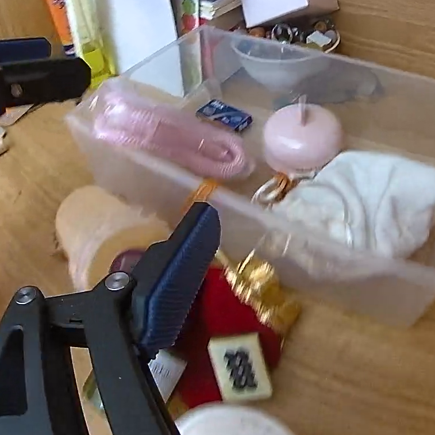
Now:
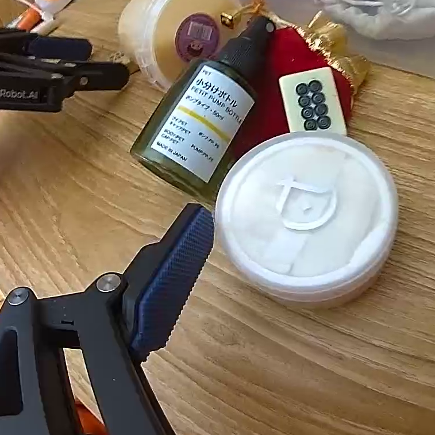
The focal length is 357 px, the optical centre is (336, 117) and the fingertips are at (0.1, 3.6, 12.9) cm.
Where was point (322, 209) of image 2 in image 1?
out of view
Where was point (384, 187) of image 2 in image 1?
out of view
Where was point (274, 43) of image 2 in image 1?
[205, 297]
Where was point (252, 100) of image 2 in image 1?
[184, 363]
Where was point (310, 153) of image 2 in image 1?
[237, 424]
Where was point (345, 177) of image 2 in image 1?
out of view
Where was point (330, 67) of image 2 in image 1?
[258, 327]
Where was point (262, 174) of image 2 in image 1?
out of view
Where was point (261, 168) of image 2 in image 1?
[196, 430]
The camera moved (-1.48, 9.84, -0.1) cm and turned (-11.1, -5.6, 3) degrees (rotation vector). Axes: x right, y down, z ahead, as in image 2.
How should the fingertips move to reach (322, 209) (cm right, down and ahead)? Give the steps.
In image 1: out of view, so can't triangulate
Depth ≈ 11.8 cm
Right of the camera = (x − centre x) × depth / focal length = (322 − 336) × 11.8 / 357 = -0.5 cm
Down from the camera = (y − centre y) × depth / focal length = (209 − 117) × 11.8 / 357 = 3.0 cm
From the fingertips = (right, down, depth) − fingertips = (-0.5, 3.0, 11.8) − (0.1, 3.6, 12.9) = (-0.6, -0.6, -1.1) cm
If I closed now, would that point be between the fingertips? yes
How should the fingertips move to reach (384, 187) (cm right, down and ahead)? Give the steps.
In image 1: out of view, so can't triangulate
Depth ≈ 12.2 cm
Right of the camera = (x − centre x) × depth / focal length = (384 − 336) × 12.2 / 357 = 1.6 cm
Down from the camera = (y − centre y) × depth / focal length = (187 − 117) × 12.2 / 357 = 2.4 cm
From the fingertips = (right, down, depth) − fingertips = (1.6, 2.4, 12.2) − (0.1, 3.6, 12.9) = (1.5, -1.2, -0.7) cm
If I closed now, would that point be between the fingertips? maybe
